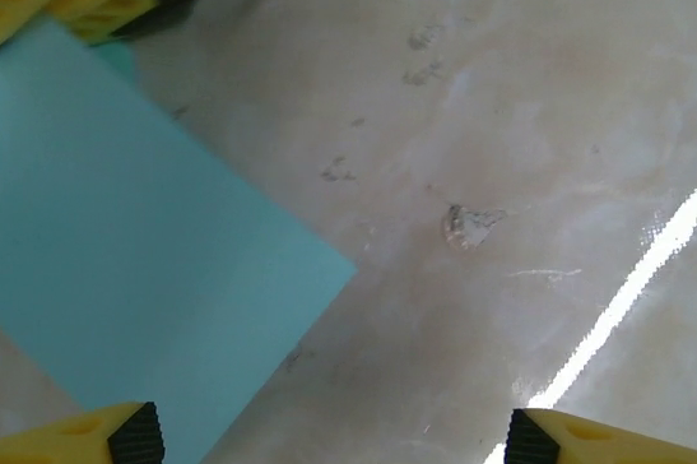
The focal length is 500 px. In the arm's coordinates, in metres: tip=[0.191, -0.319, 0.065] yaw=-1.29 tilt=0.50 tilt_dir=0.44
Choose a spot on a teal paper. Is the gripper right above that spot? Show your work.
Teal paper: at (136, 268)
Going straight down, the gripper lands at: (350, 371)
Offset right in the picture ≈ -0.058 m
Offset up in the picture ≈ 0.029 m
Picture right, in the arm's axes = (cos(yaw), sin(yaw)) = (cos(-1.29), sin(-1.29)) = (0.277, -0.961)
Picture up, in the arm's axes = (-sin(yaw), cos(yaw)) = (0.961, 0.277)
Move = offset right × picture right + offset up × picture up = -0.058 × (0.277, -0.961) + 0.029 × (0.961, 0.277) = (0.012, 0.064) m
Target = tip + move = (0.191, -0.319) + (0.012, 0.064) = (0.203, -0.255) m
Distance to move = √(0.012² + 0.064²) = 0.065 m
Lined up (within 0.02 m)? 0.065 ≥ 0.02, so no
